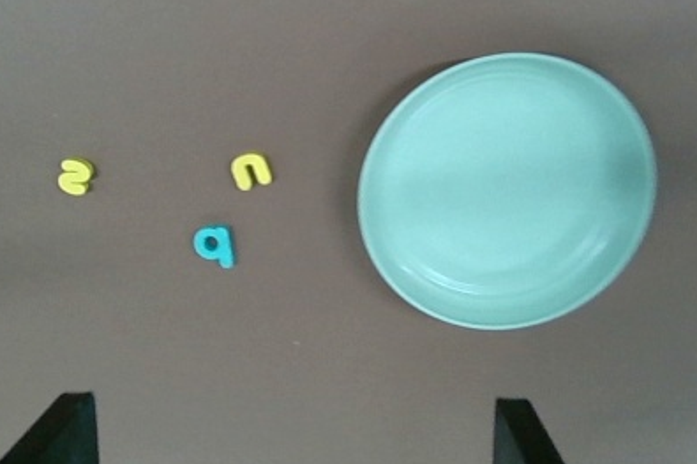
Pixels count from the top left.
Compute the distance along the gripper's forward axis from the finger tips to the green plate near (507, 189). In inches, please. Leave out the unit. 12.4
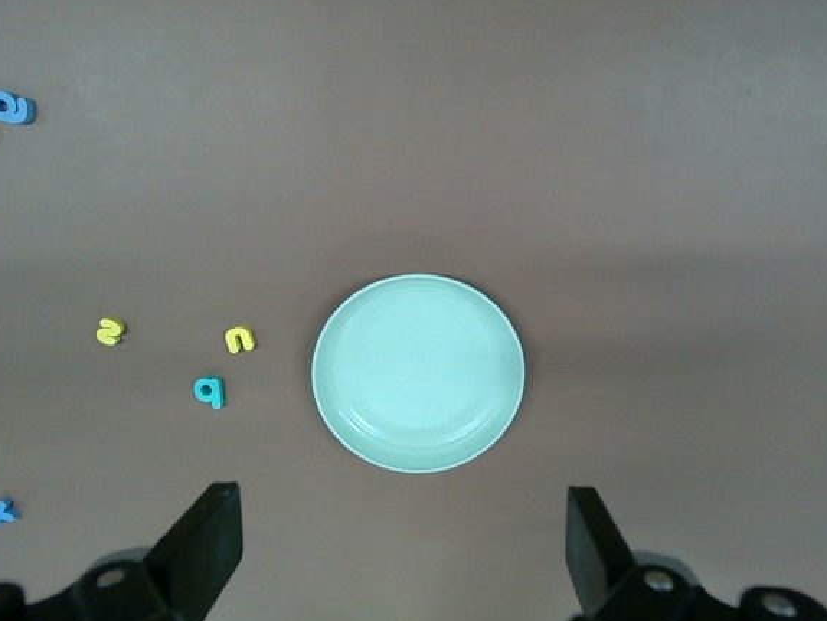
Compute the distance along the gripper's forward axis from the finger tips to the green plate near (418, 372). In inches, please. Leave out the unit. 14.8
